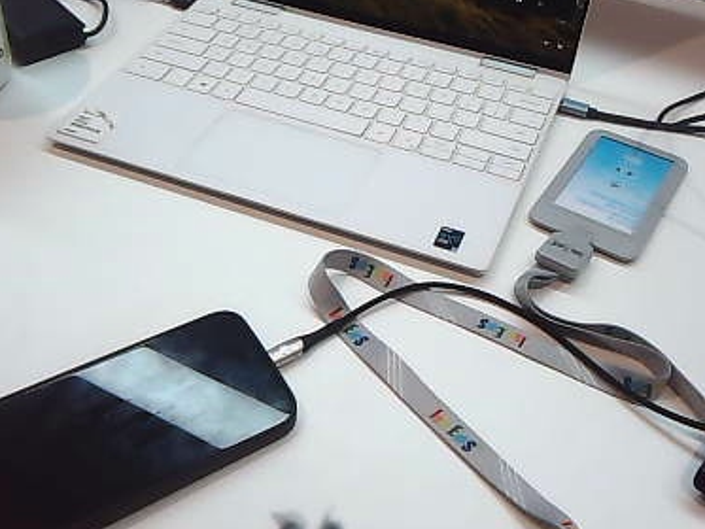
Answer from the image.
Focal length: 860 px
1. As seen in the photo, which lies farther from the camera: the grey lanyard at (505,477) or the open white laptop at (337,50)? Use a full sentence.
Comparing the grey lanyard at (505,477) with the open white laptop at (337,50), the object at greater depth is the open white laptop.
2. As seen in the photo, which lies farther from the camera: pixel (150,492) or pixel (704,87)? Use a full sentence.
Comparing pixel (150,492) with pixel (704,87), the object at greater depth is pixel (704,87).
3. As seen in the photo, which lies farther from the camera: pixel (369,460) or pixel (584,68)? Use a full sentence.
Comparing pixel (369,460) with pixel (584,68), the object at greater depth is pixel (584,68).
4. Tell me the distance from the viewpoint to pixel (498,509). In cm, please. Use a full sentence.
Measured from the camera, pixel (498,509) is 39.0 cm away.
